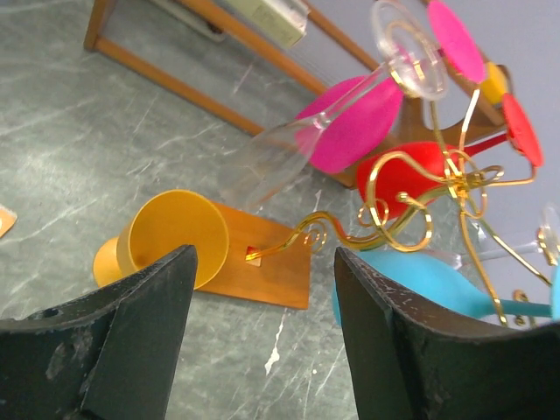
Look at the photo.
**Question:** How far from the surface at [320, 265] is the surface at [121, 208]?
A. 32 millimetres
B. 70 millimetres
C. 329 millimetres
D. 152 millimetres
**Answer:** C. 329 millimetres

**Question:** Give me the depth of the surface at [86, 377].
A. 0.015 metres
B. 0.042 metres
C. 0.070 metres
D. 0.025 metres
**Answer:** C. 0.070 metres

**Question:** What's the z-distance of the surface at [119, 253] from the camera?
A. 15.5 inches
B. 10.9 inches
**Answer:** B. 10.9 inches

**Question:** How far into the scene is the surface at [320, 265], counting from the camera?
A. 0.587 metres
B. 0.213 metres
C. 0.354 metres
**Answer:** A. 0.587 metres

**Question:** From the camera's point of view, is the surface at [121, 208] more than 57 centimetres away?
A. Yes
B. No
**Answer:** B. No

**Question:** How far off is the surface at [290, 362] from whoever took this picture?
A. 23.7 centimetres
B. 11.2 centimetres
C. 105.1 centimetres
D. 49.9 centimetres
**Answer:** D. 49.9 centimetres

